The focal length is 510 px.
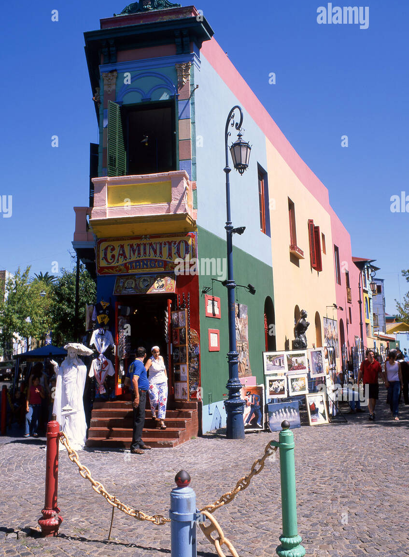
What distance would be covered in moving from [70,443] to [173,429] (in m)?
2.00

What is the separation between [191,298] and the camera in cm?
1130

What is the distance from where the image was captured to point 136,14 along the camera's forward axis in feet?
40.2

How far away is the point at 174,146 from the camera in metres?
12.7

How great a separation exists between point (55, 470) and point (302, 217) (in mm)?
18544

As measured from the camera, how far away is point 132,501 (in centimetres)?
599

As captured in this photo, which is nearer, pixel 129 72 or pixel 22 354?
pixel 129 72

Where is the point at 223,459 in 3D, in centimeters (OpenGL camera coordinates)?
(32, -301, -841)

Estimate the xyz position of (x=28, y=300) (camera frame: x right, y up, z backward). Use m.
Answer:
(-15.50, -1.90, -44.78)

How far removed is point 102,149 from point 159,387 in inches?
233

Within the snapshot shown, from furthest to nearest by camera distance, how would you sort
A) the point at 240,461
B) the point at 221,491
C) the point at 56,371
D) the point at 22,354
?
1. the point at 22,354
2. the point at 56,371
3. the point at 240,461
4. the point at 221,491

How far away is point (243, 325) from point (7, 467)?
7590 mm

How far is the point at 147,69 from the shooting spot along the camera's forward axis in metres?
12.3

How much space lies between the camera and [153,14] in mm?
12199

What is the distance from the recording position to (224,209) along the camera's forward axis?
1375cm

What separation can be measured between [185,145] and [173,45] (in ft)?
8.23

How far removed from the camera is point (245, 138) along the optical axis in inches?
622

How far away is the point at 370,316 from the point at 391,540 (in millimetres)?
41803

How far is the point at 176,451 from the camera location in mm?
9200

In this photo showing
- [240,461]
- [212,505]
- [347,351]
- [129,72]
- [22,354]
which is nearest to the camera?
[212,505]

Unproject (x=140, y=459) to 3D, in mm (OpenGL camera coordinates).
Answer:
(-1086, -3080, -8603)

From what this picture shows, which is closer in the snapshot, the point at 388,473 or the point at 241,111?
the point at 388,473

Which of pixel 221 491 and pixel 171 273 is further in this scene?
pixel 171 273
